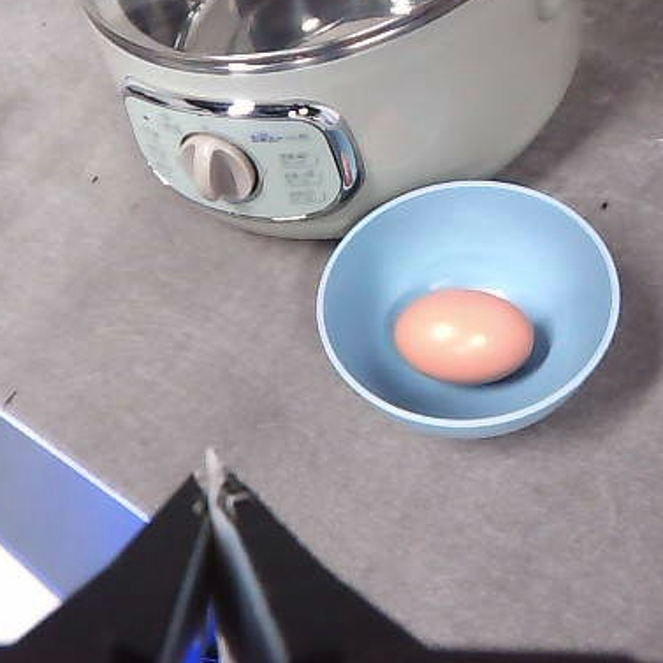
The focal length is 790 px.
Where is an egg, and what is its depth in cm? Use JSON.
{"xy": [463, 336], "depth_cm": 34.5}
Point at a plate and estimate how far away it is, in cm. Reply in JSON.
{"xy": [377, 271], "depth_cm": 38.1}
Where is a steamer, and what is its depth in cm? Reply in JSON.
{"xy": [342, 67], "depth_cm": 31.5}
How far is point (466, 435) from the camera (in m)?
0.33
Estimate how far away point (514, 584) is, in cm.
32.5
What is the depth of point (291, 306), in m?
0.42
